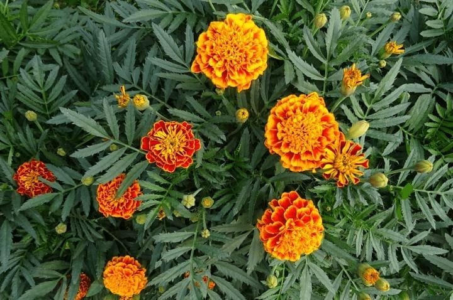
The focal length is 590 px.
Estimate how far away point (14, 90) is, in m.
0.503
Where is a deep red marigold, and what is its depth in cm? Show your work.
Pixel: (301, 131)
Endpoints: (292, 171), (309, 94)
Apparent size = sqrt((309 - 292)^2 + (171 - 94)^2) = 79 px
Actual size: about 5.3 cm
Distance from the camera = focal length * actual size / apparent size = 590 * 5.3 / 79 = 39.6 cm
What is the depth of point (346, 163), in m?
0.402
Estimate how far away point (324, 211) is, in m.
0.456
